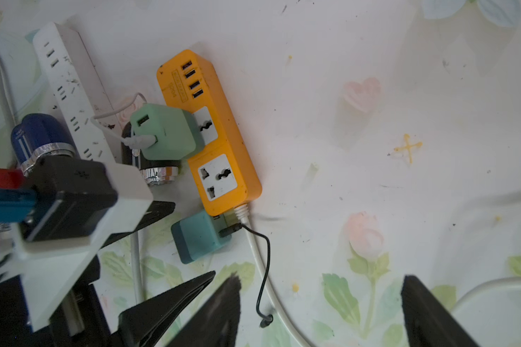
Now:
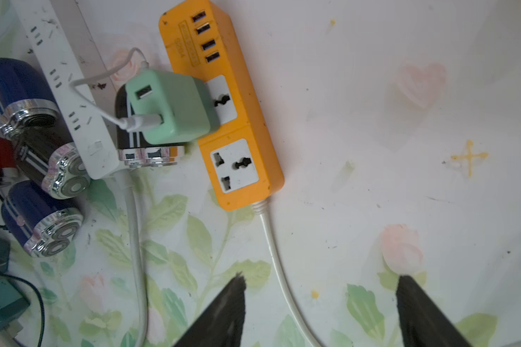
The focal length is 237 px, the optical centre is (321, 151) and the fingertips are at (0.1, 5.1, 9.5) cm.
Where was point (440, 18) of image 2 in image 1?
[370, 45]
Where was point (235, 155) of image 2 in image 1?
[218, 168]
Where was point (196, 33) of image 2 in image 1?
[185, 77]
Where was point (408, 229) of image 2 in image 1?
[368, 216]
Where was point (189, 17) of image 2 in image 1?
[179, 66]
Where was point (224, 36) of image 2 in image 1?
[207, 77]
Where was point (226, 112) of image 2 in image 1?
[209, 134]
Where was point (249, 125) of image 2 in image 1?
[228, 142]
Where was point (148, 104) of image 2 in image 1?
[146, 129]
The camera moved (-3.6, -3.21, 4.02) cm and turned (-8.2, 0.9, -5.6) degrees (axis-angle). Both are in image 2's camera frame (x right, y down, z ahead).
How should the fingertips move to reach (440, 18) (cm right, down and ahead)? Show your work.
Match in image 1: (370, 45)
Lens distortion: small
With the camera's turn undone = (370, 45) rotated by (8.2, -0.9, 5.6) degrees = (382, 7)
Parallax in x = 382 - 440 = -58 px
Pixels from centre = 382 - 321 = 61 px
Depth = (focal length × move right - pixels from centre × move ahead) / parallax = (237 × (-3.6) - 61 × 4.02) / (-58) = (-853.2 - 245.22) / (-58) = -1098.42 / (-58) = 18.9 cm
Right of the camera ≈ 9.5 cm
Down from the camera ≈ -9.8 cm
From the fingertips = (right, down, depth) - fingertips = (9.5, -9.8, 18.9) - (0.1, 5.1, 9.5) = (9.4, -14.9, 9.4) cm
If I closed now, would that point be between the fingertips? no
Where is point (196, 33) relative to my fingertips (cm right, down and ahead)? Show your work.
Match in image 1: (185, 77)
Lens distortion: small
With the camera's turn undone = (185, 77) rotated by (8.2, -0.9, 5.6) degrees = (181, 22)
Parallax in x = 181 - 196 = -15 px
Pixels from centre = 181 - 321 = -140 px
Depth = (focal length × move right - pixels from centre × move ahead) / parallax = (237 × (-3.6) - (-140) × 4.02) / (-15) = (-853.2 - (-562.8)) / (-15) = -290.4 / (-15) = 19.4 cm
Right of the camera ≈ -10.2 cm
Down from the camera ≈ -9.0 cm
From the fingertips = (right, down, depth) - fingertips = (-10.2, -9.0, 19.4) - (0.1, 5.1, 9.5) = (-10.3, -14.1, 9.9) cm
If I closed now, would that point be between the fingertips? no
